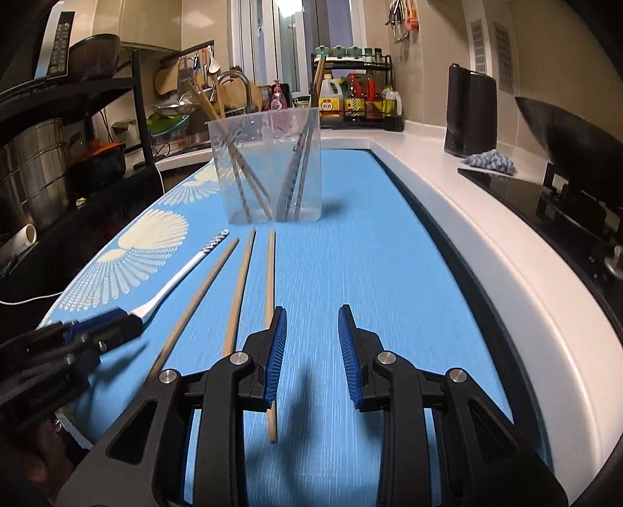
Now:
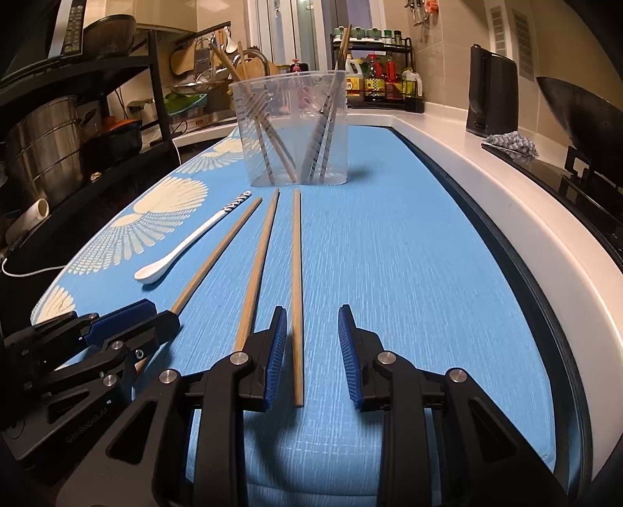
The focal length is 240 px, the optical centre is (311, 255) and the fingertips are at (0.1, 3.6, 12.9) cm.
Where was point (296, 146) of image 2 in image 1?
[271, 183]
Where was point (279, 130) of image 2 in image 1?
[254, 168]
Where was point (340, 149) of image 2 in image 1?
[314, 183]
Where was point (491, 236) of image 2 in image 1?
[463, 269]
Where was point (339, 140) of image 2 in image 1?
[313, 175]
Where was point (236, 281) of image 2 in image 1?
[215, 329]
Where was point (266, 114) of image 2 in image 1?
[241, 154]
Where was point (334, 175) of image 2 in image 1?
[308, 210]
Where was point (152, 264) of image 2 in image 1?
[139, 307]
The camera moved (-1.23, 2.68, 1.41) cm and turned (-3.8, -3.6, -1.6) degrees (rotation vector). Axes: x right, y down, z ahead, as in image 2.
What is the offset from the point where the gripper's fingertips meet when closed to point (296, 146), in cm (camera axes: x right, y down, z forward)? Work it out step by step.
Match in image 1: (271, 183)
Lens distortion: too large to triangulate
Depth by eye ≈ 29.5 cm
Right of the camera ≈ -1.9 cm
Down from the camera ≈ -14.6 cm
Offset = (right, down, depth) − fingertips = (-1.9, -14.6, 29.5) − (0.1, 3.6, 12.9) = (-2.0, -18.2, 16.6) cm
Between the fingers? no
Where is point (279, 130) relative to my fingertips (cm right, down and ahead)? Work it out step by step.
Match in image 1: (254, 168)
Lens distortion: too large to triangulate
Depth by eye ≈ 28.3 cm
Right of the camera ≈ -4.1 cm
Down from the camera ≈ -16.5 cm
Offset = (right, down, depth) − fingertips = (-4.1, -16.5, 28.3) − (0.1, 3.6, 12.9) = (-4.2, -20.1, 15.4) cm
Between the fingers? no
